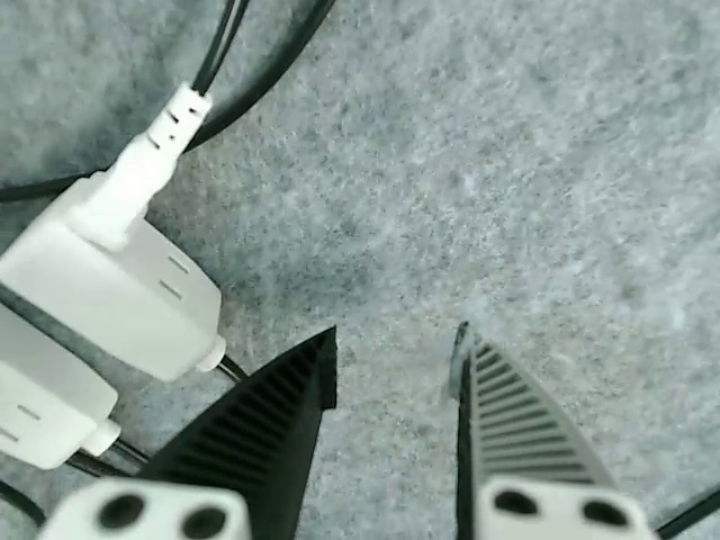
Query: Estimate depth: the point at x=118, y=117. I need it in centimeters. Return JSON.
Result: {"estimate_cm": 12.6}
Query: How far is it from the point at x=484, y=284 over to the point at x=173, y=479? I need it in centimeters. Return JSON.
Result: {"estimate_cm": 9.9}
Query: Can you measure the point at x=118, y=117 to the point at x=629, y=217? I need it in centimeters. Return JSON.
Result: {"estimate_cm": 13.6}
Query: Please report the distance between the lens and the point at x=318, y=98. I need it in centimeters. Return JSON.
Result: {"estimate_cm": 12.5}
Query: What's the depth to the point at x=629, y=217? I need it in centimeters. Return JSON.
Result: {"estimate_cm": 14.0}
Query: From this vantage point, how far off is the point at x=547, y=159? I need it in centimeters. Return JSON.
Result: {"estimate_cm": 13.2}
